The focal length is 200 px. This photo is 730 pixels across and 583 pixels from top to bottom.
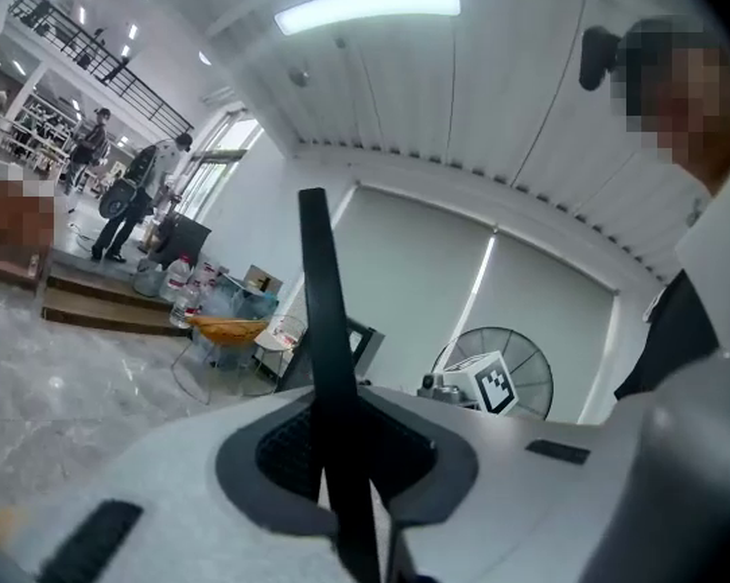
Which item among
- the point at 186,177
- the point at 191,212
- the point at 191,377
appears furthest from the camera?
the point at 186,177

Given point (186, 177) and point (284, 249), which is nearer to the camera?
point (284, 249)

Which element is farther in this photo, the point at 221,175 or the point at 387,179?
the point at 221,175

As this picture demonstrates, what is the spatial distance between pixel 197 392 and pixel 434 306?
89.83 inches

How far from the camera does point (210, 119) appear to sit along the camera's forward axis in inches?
165.76

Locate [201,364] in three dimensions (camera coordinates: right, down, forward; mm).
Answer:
(-1516, 709, 1492)

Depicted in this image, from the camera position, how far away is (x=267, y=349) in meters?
1.664

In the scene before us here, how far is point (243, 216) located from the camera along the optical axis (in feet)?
8.751

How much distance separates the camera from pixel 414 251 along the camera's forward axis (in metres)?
2.245

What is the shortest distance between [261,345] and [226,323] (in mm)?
501

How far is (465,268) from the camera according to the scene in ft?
6.874

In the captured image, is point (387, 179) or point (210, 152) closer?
point (387, 179)

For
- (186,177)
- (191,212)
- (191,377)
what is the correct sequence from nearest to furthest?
(191,377)
(191,212)
(186,177)

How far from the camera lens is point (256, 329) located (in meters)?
1.448

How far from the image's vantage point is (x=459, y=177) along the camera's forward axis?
1955 mm

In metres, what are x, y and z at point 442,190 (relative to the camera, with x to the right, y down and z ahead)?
(0.900, -1.135, 2.115)

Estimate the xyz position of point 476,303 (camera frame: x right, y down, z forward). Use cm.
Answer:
(115.2, 12.9, 200.2)

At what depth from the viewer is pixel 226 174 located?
11.655 ft

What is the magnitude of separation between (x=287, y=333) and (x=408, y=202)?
218.3 centimetres

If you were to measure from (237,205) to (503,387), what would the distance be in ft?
12.189

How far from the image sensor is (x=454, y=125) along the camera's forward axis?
1.478m

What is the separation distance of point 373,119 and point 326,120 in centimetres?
65.7

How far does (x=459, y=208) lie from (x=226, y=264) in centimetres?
315.5
